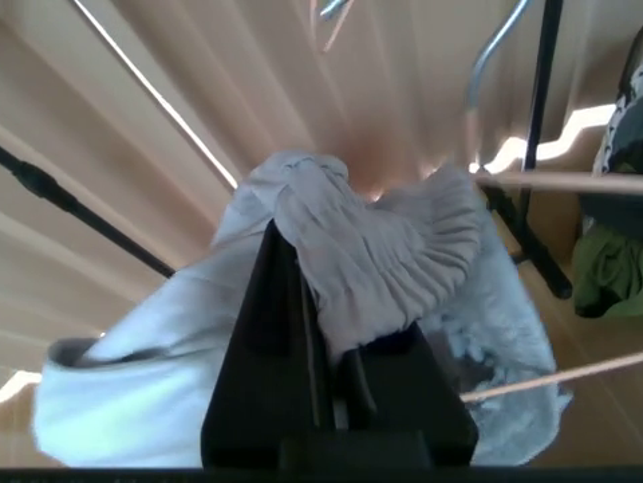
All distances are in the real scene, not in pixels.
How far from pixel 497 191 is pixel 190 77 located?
85.1 cm

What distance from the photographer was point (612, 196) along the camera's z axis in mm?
668

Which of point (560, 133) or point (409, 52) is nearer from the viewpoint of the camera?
point (409, 52)

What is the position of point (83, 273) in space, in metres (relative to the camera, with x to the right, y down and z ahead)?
(-0.566, 0.075, 0.988)

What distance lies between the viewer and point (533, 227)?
1.177 metres

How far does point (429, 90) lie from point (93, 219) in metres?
0.701

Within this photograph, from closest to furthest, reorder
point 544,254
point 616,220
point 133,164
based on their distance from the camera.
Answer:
point 616,220 < point 133,164 < point 544,254

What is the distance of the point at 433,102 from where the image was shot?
38.15 inches

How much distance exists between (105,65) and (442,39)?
0.599 metres

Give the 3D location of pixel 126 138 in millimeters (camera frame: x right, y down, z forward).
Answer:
(-363, -191, 781)

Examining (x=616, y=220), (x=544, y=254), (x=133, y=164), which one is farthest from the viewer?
(x=544, y=254)

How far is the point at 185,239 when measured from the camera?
1.055 metres

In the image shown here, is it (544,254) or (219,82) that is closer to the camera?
(219,82)

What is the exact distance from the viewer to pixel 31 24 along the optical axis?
1.835 ft

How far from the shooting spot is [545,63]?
0.685 metres

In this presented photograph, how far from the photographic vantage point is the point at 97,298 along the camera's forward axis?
1.166m

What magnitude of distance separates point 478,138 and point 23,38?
97.6 cm

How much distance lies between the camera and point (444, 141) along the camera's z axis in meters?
1.088

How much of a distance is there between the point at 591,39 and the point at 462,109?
0.915 feet

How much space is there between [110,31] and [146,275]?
2.280 ft

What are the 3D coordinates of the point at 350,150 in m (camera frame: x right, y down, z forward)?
(0.061, -0.203, 0.998)

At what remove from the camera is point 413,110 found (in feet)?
3.169
